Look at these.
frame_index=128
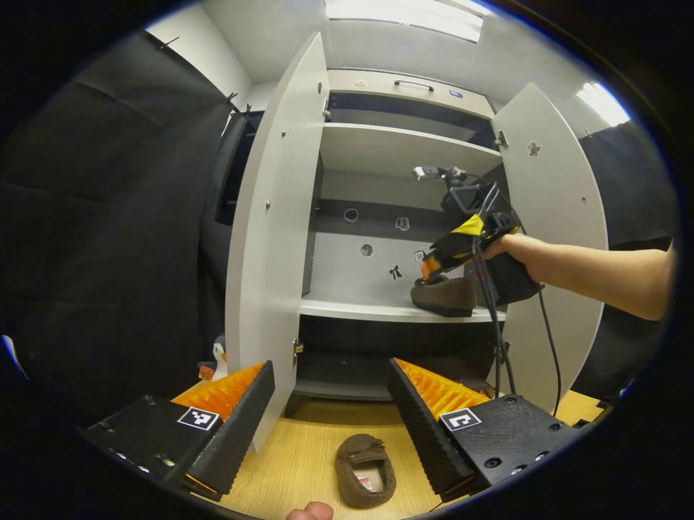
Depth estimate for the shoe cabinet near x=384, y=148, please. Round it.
approx. 0.49 m
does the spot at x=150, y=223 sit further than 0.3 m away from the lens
yes
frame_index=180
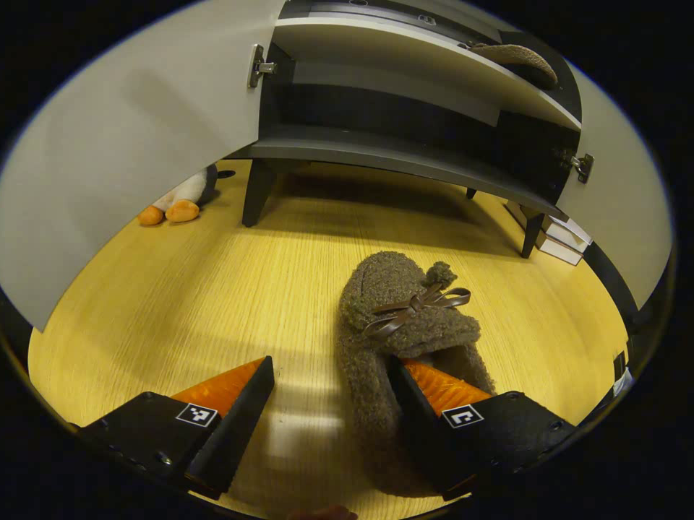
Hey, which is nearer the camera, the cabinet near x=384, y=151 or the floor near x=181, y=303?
the floor
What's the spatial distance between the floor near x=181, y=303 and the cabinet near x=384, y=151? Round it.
approx. 0.31 m
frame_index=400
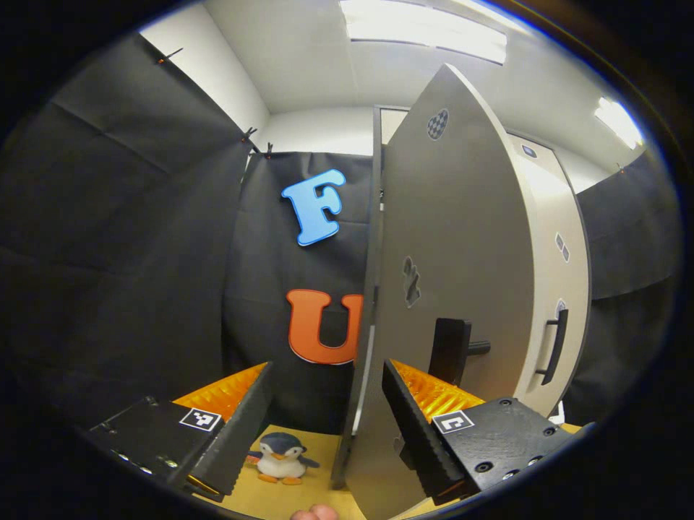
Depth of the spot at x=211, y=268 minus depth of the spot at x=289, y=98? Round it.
approx. -0.70 m
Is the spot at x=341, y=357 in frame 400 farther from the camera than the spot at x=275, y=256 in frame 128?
yes
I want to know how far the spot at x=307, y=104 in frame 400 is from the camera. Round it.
approx. 1.46 m
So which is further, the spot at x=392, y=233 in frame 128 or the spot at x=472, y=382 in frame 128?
the spot at x=392, y=233 in frame 128
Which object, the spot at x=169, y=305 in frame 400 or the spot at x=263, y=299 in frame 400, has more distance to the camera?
the spot at x=263, y=299 in frame 400
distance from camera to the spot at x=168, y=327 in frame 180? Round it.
approx. 0.15 m
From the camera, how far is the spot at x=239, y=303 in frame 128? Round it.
approx. 0.15 m
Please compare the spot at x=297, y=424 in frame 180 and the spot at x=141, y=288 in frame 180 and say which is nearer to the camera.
the spot at x=297, y=424 in frame 180
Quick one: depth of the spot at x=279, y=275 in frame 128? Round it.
approx. 0.25 m
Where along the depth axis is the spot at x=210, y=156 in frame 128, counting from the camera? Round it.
approx. 0.77 m
